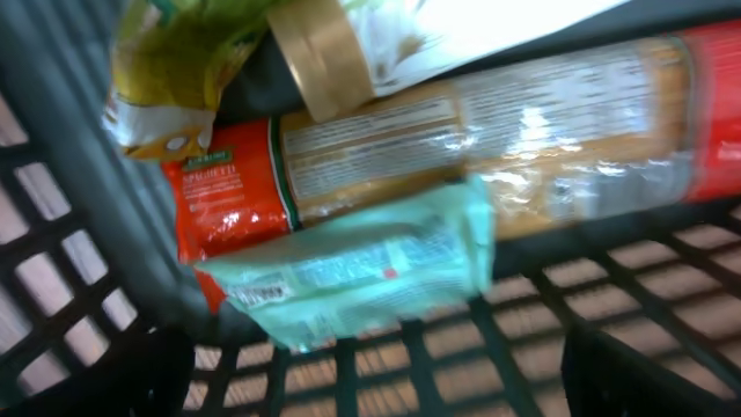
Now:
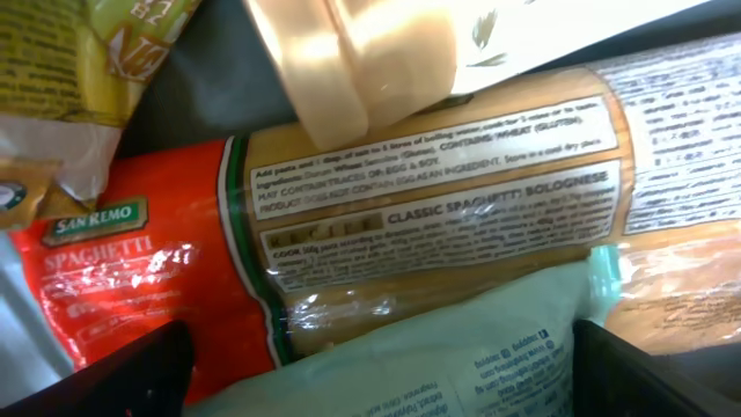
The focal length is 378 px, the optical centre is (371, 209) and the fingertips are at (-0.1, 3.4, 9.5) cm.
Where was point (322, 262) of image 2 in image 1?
[317, 177]
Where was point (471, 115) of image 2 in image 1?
[388, 105]
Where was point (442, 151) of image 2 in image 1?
[373, 121]
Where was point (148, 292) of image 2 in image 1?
[232, 194]
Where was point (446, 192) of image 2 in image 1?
[375, 140]
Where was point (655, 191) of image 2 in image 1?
[475, 138]
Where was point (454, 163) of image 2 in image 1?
[378, 127]
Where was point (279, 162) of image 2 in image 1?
[296, 129]
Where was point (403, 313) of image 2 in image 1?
[358, 206]
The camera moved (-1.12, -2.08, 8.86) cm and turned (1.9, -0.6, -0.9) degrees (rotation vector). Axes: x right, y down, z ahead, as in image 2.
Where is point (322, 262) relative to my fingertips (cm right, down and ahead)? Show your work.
Match in image 1: (317, 177)
Lens distortion: small
Without the rotation = (317, 177) rotated by (-1.9, 0.6, 0.9) degrees = (322, 189)
Shift in y = 189 − 262 = -73 px
Pixels from centre = 189 − 209 = -20 px
Depth = (focal length × move down − pixels from centre × move ahead) ÷ shift = (378 × (-2.08) − (-20) × 8.86) ÷ (-73) = (-786.24 − (-177.2)) ÷ (-73) = -609.04 ÷ (-73) = 8.3 cm
Right of the camera = (x − centre x) × depth ÷ focal length = (322 − 371) × 8.3 ÷ 378 = -1.1 cm
Down from the camera = (y − centre y) × depth ÷ focal length = (262 − 209) × 8.3 ÷ 378 = 1.2 cm
From the fingertips = (right, down, depth) − fingertips = (-1.1, 1.2, 8.3) − (-0.1, 3.4, 9.5) = (-1.0, -2.2, -1.2) cm
Between the fingers? no
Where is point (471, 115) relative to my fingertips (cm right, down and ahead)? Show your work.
Match in image 1: (388, 105)
Lens distortion: small
Without the rotation = (388, 105) rotated by (-1.9, 0.6, 0.9) degrees = (393, 119)
Shift in x = 393 − 471 = -78 px
Pixels from centre = 393 − 371 = 22 px
Depth = (focal length × move right − pixels from centre × move ahead) ÷ shift = (378 × (-1.12) − 22 × 8.86) ÷ (-78) = (-423.36 − 194.92) ÷ (-78) = -618.28 ÷ (-78) = 7.9 cm
Right of the camera = (x − centre x) × depth ÷ focal length = (471 − 371) × 7.9 ÷ 378 = 2.1 cm
Down from the camera = (y − centre y) × depth ÷ focal length = (115 − 209) × 7.9 ÷ 378 = -2.0 cm
From the fingertips = (right, down, depth) − fingertips = (2.1, -2.0, 7.9) − (-0.1, 3.4, 9.5) = (2.2, -5.4, -1.6) cm
Between the fingers? no
